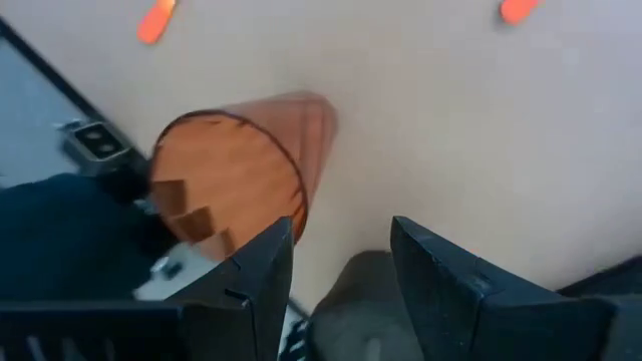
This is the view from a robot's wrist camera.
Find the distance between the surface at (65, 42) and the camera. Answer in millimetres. Close to 342 mm.
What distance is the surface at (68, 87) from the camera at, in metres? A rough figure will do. The depth is 0.36 m.
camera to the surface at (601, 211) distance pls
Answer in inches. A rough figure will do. It's roughly 12 in from the lens.
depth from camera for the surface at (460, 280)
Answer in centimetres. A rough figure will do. That's 6 cm.
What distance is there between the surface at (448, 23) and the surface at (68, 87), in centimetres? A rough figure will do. Straight line: 40 cm.
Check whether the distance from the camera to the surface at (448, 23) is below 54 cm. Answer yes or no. yes
